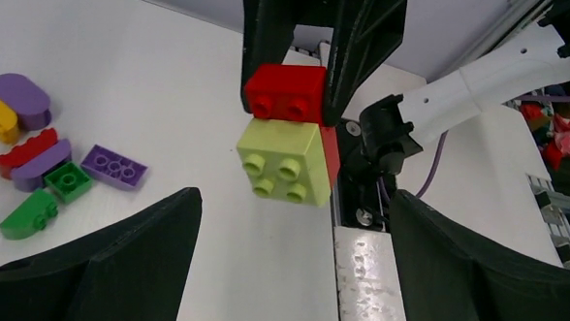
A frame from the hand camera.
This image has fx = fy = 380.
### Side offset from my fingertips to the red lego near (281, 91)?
Left: 0.5 centimetres.

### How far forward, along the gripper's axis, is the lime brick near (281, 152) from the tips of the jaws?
1.5 centimetres.

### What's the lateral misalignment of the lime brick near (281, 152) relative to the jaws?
Left: 0.4 centimetres.

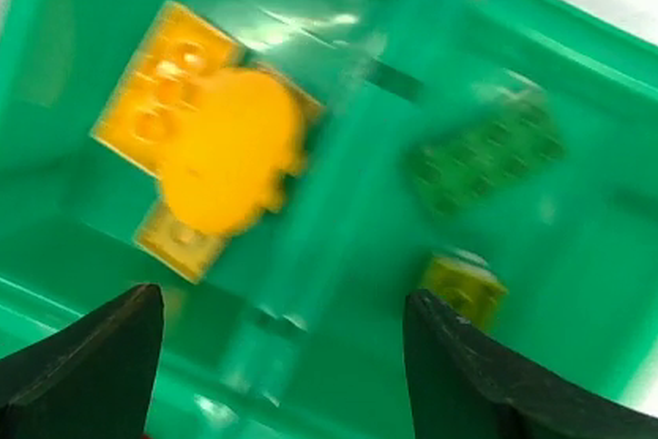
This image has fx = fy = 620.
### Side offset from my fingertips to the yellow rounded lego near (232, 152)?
Left: 2.0 centimetres.

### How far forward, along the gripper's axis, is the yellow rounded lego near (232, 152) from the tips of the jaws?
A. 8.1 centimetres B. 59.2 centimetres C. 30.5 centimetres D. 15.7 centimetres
A

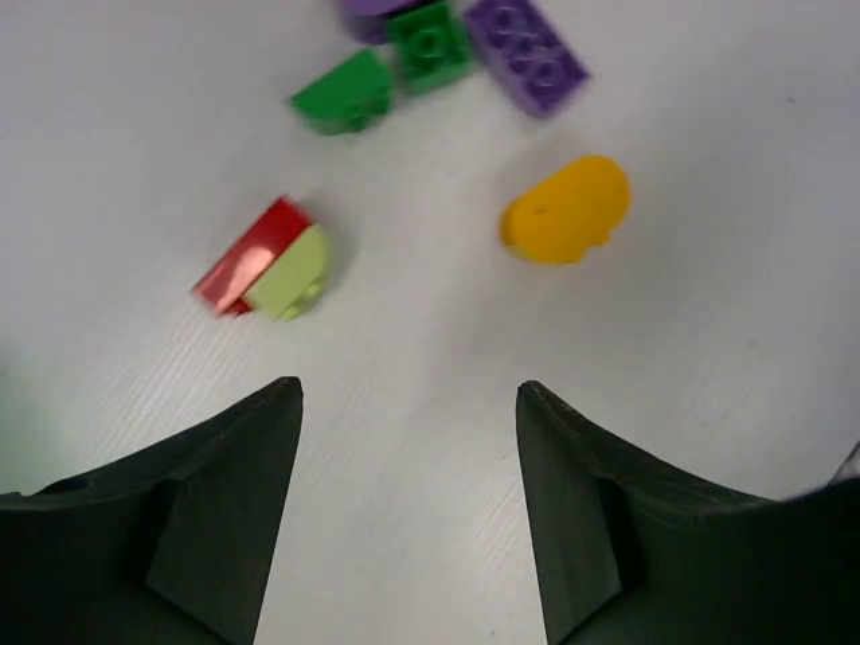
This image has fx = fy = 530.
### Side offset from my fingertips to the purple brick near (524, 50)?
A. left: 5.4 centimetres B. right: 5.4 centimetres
B

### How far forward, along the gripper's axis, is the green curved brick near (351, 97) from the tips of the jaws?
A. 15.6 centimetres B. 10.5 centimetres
A

